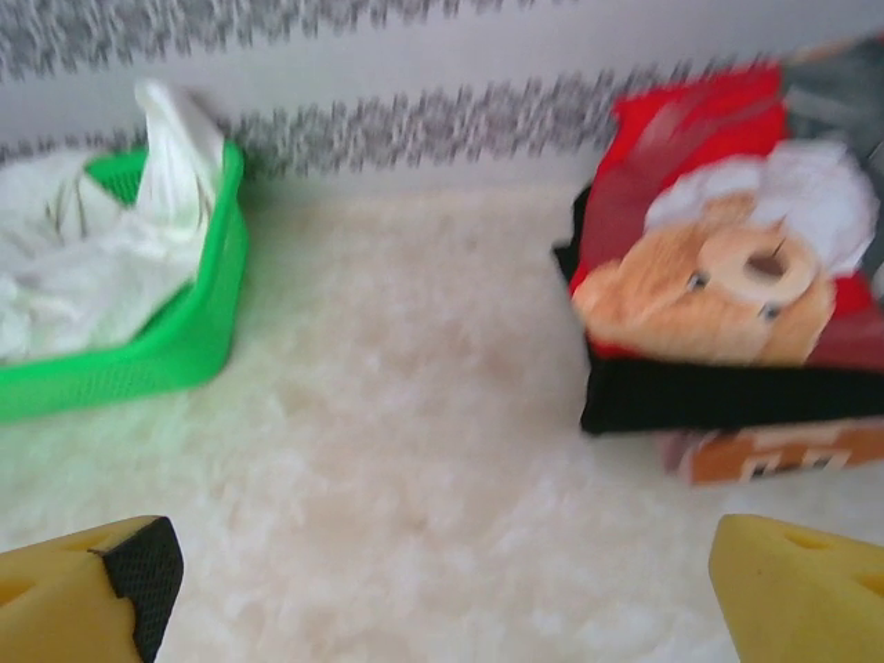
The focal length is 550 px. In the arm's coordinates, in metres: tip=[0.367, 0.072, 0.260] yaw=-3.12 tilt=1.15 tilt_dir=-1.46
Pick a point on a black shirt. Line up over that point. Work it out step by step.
Black shirt: pixel (718, 394)
Spot straight below the gripper: below the image
Gap right in the image ~ 0.121 m
Gap up in the image ~ 0.135 m
Image right, in the arm's axes = (cos(yaw), sin(yaw)) = (cos(-3.12), sin(-3.12)) = (-1.000, -0.022)
Image up, in the arm's axes = (-sin(yaw), cos(yaw)) = (0.022, -1.000)
Move = gap right * image right + gap up * image up = 0.121 * (-1.000, -0.022) + 0.135 * (0.022, -1.000) = (-0.118, -0.138) m
New position = tip + move = (0.367, 0.072) + (-0.118, -0.138) = (0.249, -0.066) m
Length of the move = sqrt((-0.118)**2 + (-0.138)**2) = 0.182 m
Already lined up (within 0.02 m)? 0.182 >= 0.02, so no
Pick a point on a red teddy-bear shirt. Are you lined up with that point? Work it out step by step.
Red teddy-bear shirt: pixel (691, 264)
Spot straight below the gripper: below the image
Gap right in the image ~ 0.114 m
Gap up in the image ~ 0.189 m
Image right, in the arm's axes = (cos(yaw), sin(yaw)) = (cos(-3.12), sin(-3.12)) = (-1.000, -0.022)
Image up, in the arm's axes = (-sin(yaw), cos(yaw)) = (0.022, -1.000)
Move = gap right * image right + gap up * image up = 0.114 * (-1.000, -0.022) + 0.189 * (0.022, -1.000) = (-0.110, -0.192) m
New position = tip + move = (0.367, 0.072) + (-0.110, -0.192) = (0.257, -0.120) m
Length of the move = sqrt((-0.110)**2 + (-0.192)**2) = 0.221 m
Lined up (within 0.02 m)? 0.221 >= 0.02, so no
